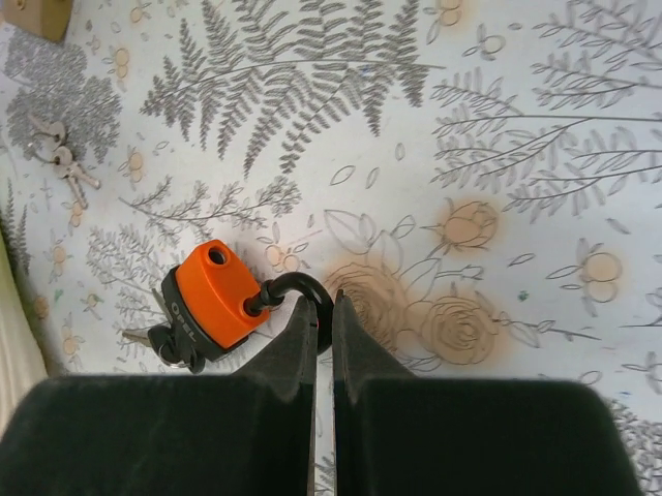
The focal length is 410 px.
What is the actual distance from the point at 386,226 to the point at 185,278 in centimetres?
8.8

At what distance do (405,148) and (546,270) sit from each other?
68 mm

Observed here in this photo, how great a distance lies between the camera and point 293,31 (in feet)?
0.584

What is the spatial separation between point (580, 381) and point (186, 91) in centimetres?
21.5

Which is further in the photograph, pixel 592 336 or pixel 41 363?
pixel 41 363

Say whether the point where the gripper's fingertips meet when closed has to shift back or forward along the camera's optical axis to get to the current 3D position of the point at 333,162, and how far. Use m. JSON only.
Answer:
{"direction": "forward", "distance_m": 0.024}

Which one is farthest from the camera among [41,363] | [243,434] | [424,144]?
[41,363]

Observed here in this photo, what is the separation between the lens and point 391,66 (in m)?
0.159

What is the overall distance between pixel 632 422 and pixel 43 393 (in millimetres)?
162

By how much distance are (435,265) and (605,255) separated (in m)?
0.055

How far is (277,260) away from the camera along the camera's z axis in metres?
0.188

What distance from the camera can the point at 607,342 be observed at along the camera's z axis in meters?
0.132

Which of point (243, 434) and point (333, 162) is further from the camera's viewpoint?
point (333, 162)

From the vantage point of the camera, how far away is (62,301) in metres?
0.266

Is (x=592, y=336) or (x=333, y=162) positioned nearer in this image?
(x=592, y=336)

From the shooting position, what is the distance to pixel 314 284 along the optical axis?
0.142 meters

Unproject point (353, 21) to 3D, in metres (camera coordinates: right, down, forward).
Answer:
(0.009, -0.095, 0.165)

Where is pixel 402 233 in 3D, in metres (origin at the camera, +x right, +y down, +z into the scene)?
(0.028, -0.008, 0.161)

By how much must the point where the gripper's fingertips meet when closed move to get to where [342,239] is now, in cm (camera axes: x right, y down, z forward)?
(0.6, -2.5, 2.4)

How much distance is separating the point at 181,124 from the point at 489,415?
21.4 cm

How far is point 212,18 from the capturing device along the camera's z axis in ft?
0.648

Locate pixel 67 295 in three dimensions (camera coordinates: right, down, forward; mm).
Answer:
(-172, 28, 262)

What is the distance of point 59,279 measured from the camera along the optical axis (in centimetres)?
26.5

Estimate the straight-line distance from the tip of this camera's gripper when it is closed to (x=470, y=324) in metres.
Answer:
0.054

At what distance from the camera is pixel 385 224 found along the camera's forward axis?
16.4 centimetres

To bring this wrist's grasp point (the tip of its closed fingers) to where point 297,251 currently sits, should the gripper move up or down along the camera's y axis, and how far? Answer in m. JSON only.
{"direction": "up", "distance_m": 0.020}

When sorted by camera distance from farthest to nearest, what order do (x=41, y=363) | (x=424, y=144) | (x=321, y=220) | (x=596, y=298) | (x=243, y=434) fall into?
(x=41, y=363)
(x=321, y=220)
(x=424, y=144)
(x=596, y=298)
(x=243, y=434)
